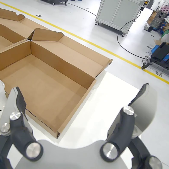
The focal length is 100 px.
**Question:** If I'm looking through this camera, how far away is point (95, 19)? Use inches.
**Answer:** It's 106.3 inches away.

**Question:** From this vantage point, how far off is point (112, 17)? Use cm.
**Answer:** 248.9 centimeters or so.

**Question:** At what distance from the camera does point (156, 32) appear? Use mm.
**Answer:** 3897 millimeters.

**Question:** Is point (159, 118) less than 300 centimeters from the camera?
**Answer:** Yes.

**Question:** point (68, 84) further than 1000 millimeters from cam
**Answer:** No.

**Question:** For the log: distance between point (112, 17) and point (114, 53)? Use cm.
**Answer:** Approximately 119.6 centimeters.

